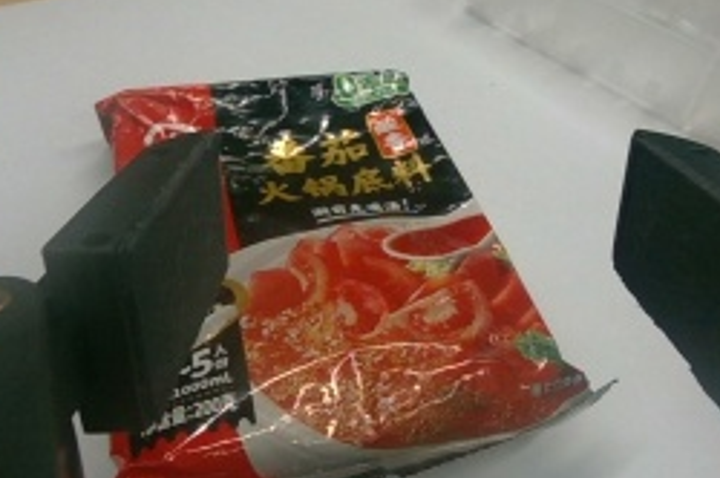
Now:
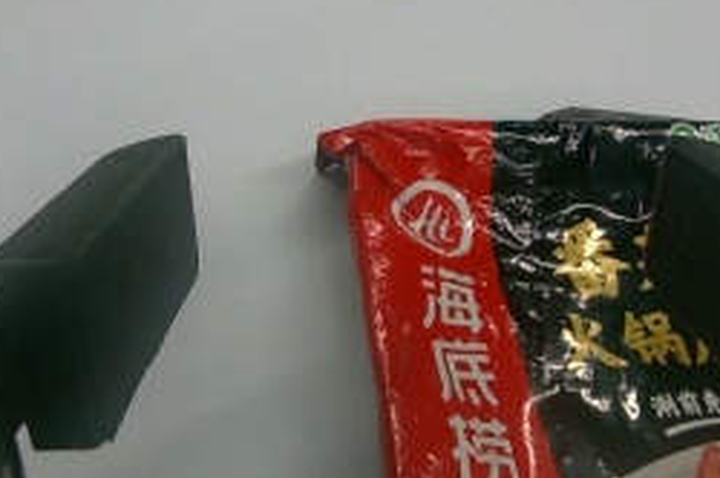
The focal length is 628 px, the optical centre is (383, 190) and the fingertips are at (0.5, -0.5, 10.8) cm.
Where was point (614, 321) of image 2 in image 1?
[298, 182]
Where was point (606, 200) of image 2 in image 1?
[297, 124]
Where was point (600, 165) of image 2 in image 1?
[290, 104]
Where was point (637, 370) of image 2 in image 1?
[307, 199]
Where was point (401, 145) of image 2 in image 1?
[148, 102]
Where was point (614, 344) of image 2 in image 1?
[295, 191]
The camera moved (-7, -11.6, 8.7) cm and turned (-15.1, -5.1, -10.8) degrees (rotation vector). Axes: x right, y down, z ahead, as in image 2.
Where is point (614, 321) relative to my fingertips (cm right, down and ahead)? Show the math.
Same point in image 1: (298, 182)
Lens distortion: small
Without the rotation = (298, 182) rotated by (15.1, 5.1, 10.8) degrees = (371, 2)
Parallax in y = 2 − 321 = -319 px
Pixels from centre = 2 − 190 = -188 px
Depth = (focal length × move down − pixels from centre × move ahead) ÷ parallax = (628 × (-11.6) − (-188) × 8.7) ÷ (-319) = (-7284.8 − (-1635.6)) ÷ (-319) = -5649.2 ÷ (-319) = 17.7 cm
Right of the camera = (x − centre x) × depth ÷ focal length = (614 − 383) × 17.7 ÷ 628 = 6.5 cm
Down from the camera = (y − centre y) × depth ÷ focal length = (321 − 190) × 17.7 ÷ 628 = 3.7 cm
From the fingertips = (right, down, depth) − fingertips = (6.5, 3.7, 17.7) − (0.5, -0.5, 10.8) = (6.0, 4.2, 6.9) cm
Between the fingers? no
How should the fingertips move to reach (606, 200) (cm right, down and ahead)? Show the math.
Same point in image 1: (297, 124)
Lens distortion: small
Without the rotation = (297, 124) rotated by (15.1, 5.1, 10.8) degrees = (380, -61)
Parallax in y = -61 − 200 = -261 px
Pixels from centre = -61 − 190 = -251 px
Depth = (focal length × move down − pixels from centre × move ahead) ÷ parallax = (628 × (-11.6) − (-251) × 8.7) ÷ (-261) = (-7284.8 − (-2183.7)) ÷ (-261) = -5101.1 ÷ (-261) = 19.5 cm
Right of the camera = (x − centre x) × depth ÷ focal length = (606 − 383) × 19.5 ÷ 628 = 6.9 cm
Down from the camera = (y − centre y) × depth ÷ focal length = (200 − 190) × 19.5 ÷ 628 = 0.3 cm
From the fingertips = (right, down, depth) − fingertips = (6.9, 0.3, 19.5) − (0.5, -0.5, 10.8) = (6.4, 0.8, 8.7) cm
Between the fingers? no
